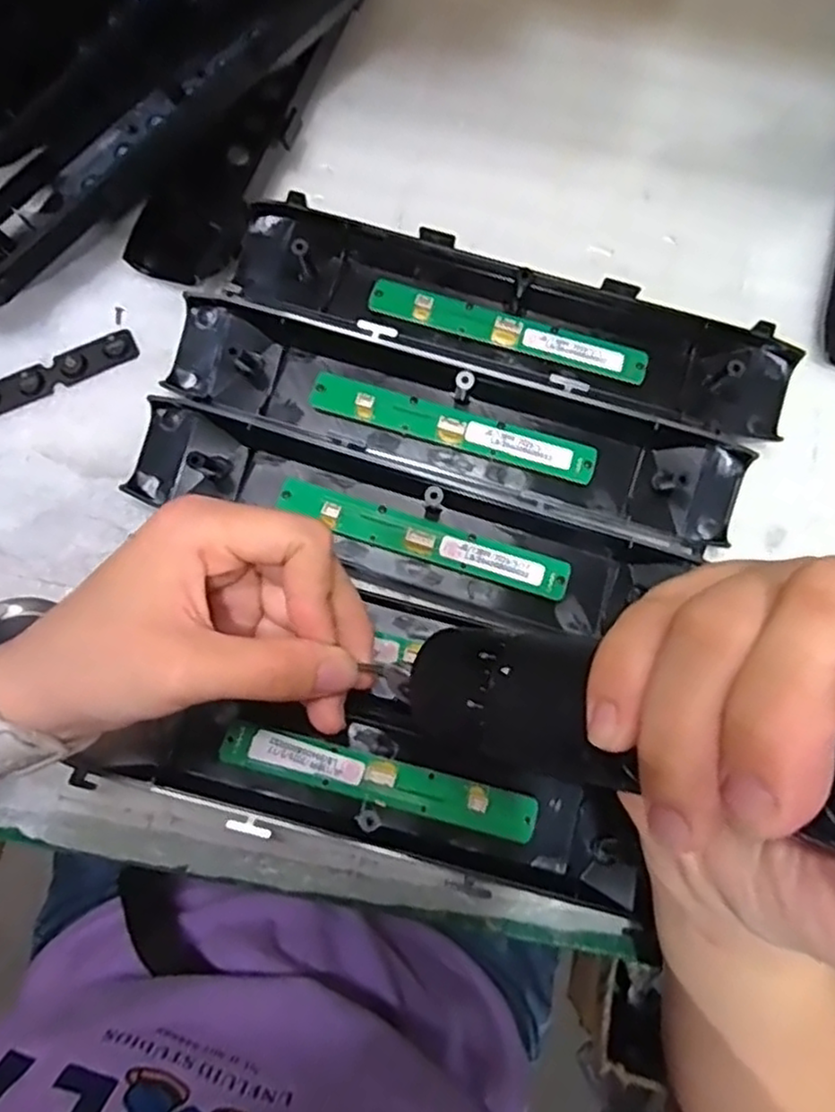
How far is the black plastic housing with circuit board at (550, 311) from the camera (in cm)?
34.7
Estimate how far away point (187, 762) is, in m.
0.299
